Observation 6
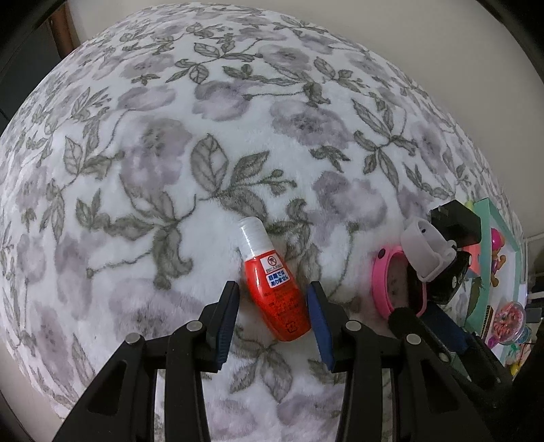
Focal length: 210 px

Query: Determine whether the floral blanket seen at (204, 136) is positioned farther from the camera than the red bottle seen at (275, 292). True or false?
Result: true
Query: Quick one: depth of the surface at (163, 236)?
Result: about 0.124 m
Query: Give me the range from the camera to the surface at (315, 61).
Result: about 0.194 m
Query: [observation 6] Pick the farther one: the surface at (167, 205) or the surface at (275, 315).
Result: the surface at (167, 205)
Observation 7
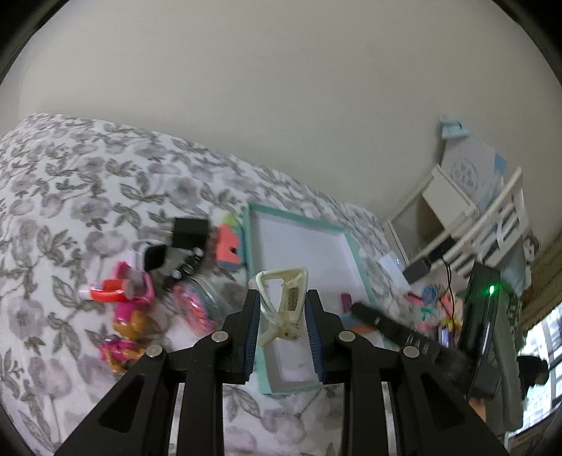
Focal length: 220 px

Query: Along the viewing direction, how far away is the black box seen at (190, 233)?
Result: about 0.263 m
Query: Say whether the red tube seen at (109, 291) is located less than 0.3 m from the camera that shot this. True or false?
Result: true
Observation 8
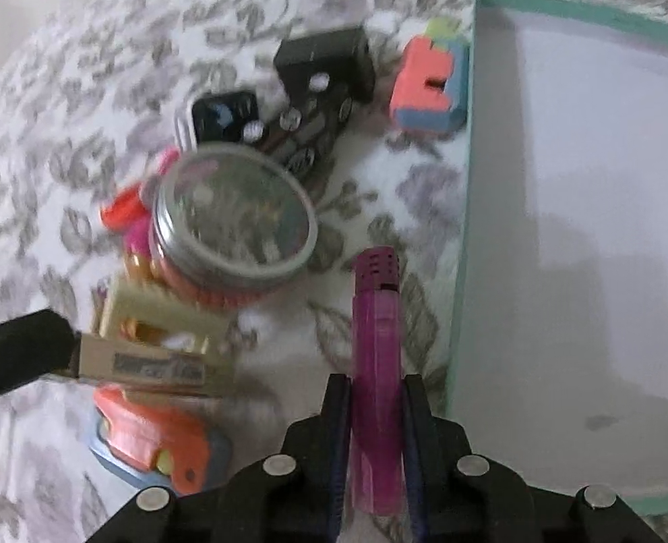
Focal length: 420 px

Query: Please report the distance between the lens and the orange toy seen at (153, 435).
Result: about 0.153 m
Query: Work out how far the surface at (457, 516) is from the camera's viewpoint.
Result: about 0.067 m
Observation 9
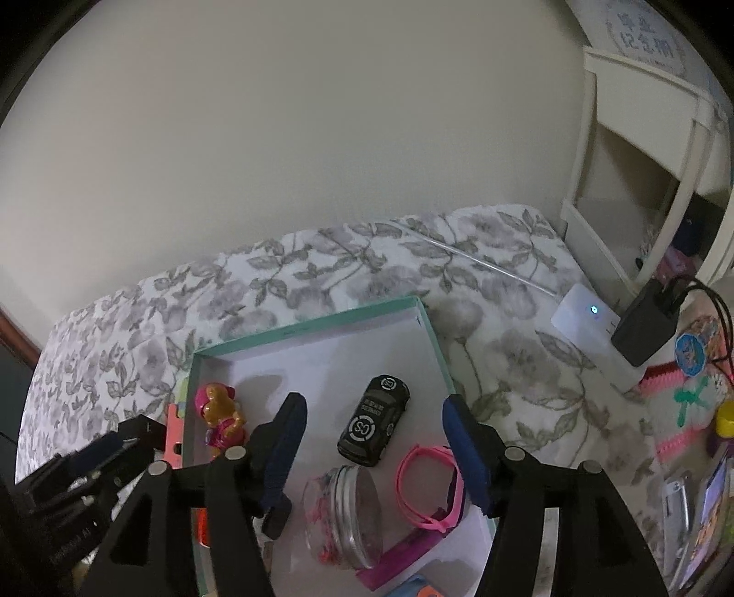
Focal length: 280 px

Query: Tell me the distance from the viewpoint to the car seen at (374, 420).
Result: about 0.189 m
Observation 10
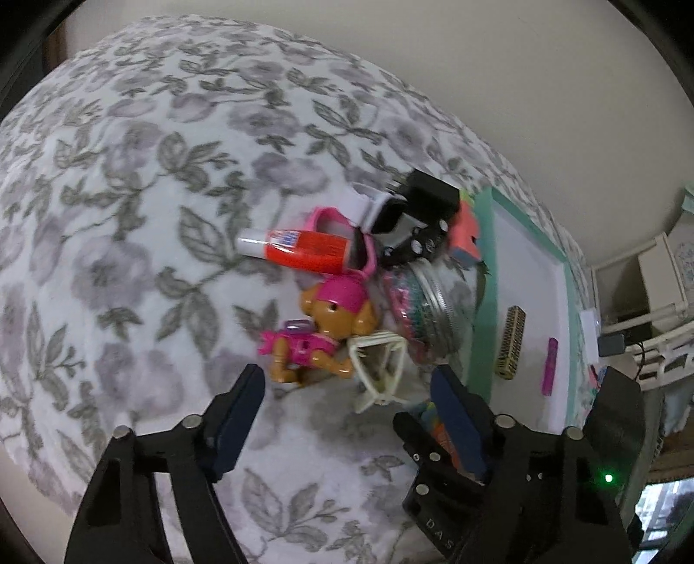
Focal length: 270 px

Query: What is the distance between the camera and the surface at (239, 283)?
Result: about 0.170 m
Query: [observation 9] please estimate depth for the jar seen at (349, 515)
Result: about 0.122 m
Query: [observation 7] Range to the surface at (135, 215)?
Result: about 0.274 m
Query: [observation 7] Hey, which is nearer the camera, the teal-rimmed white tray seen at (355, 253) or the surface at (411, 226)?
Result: the teal-rimmed white tray seen at (355, 253)
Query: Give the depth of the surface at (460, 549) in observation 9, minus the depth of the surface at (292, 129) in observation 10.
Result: -0.076 m
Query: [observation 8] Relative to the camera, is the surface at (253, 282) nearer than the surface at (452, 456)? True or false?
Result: false
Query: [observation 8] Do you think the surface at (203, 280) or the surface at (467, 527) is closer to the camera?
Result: the surface at (467, 527)
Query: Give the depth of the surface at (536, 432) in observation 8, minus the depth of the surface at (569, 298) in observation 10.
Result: -0.184 m
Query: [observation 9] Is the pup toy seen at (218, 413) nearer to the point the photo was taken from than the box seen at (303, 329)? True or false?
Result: true
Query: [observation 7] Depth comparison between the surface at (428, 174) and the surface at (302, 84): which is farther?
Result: the surface at (428, 174)
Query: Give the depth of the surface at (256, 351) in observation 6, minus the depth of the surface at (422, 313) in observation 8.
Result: -0.054 m
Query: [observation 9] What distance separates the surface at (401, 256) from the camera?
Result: about 0.326 m
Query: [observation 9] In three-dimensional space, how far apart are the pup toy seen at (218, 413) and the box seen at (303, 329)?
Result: about 0.110 m
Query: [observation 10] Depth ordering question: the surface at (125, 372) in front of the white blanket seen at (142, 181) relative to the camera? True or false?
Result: true
